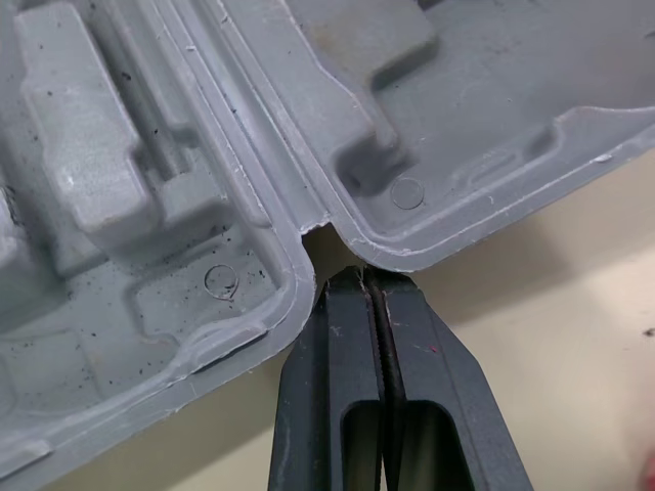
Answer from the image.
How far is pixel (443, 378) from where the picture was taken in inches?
2.4
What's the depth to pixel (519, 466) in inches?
2.1
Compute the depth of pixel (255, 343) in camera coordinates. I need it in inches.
2.9
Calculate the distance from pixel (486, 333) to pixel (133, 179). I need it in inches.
3.6
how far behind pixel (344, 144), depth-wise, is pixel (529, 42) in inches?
0.8
